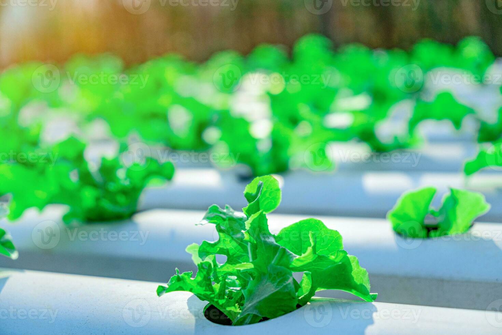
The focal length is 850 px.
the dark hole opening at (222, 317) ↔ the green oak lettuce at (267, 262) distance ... 0.044 metres
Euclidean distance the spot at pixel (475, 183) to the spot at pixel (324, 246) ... 0.267 metres
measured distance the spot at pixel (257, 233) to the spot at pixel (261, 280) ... 0.026 metres
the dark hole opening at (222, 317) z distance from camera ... 0.442 metres
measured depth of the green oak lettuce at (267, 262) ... 0.421 metres
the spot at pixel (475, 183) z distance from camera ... 0.657 metres
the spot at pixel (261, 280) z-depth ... 0.427 metres
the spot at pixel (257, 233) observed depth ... 0.417 metres
